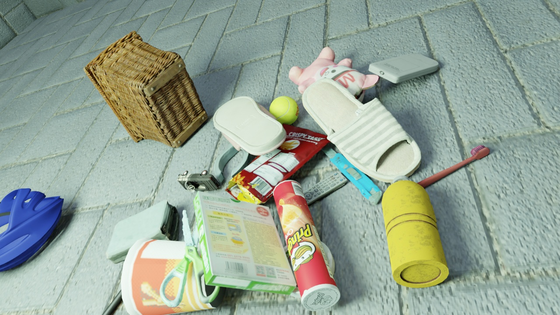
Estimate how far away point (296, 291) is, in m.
0.602
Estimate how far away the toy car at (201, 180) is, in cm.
82.7
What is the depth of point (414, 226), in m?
0.535
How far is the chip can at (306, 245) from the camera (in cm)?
60.6
